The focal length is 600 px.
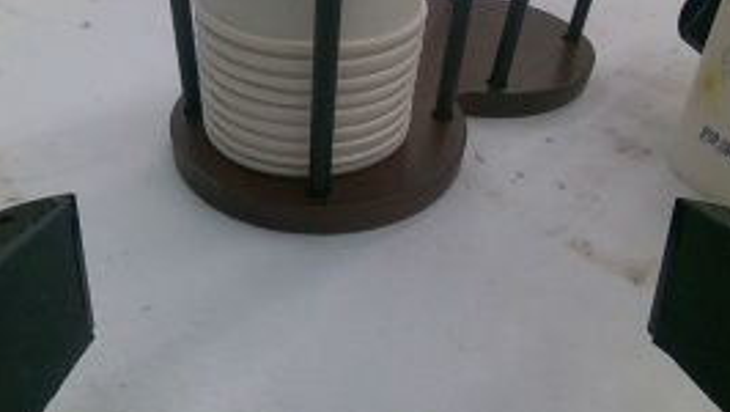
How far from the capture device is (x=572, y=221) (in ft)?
0.660

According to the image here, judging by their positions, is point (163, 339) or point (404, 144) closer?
point (163, 339)

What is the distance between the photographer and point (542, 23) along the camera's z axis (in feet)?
0.986

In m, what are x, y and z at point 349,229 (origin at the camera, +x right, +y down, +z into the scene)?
(-0.005, 0.007, 0.187)

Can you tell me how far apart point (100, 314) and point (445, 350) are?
0.092 metres

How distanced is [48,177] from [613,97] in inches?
9.15

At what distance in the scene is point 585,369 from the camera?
15.5cm

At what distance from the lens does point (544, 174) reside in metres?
0.220

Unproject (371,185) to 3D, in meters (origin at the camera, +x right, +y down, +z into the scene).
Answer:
(0.002, -0.007, 0.190)

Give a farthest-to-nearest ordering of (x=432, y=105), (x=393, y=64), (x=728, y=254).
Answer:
(x=432, y=105) → (x=393, y=64) → (x=728, y=254)

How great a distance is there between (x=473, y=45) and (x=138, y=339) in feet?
0.650

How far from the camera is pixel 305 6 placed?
0.512ft

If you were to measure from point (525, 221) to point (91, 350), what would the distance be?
13.6 cm

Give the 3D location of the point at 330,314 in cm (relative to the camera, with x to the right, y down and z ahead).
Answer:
(-1.0, 2.9, 16.1)

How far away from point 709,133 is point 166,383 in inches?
7.40

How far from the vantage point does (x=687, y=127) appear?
0.719ft

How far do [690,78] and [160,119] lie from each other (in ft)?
0.792

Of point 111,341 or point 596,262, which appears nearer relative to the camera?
point 111,341

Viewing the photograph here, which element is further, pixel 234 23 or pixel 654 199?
pixel 654 199

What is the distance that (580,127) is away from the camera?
0.815 feet

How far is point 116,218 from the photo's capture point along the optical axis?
7.28 inches

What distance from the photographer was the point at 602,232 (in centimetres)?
19.8

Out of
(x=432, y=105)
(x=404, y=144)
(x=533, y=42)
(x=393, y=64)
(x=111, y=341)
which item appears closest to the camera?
(x=111, y=341)
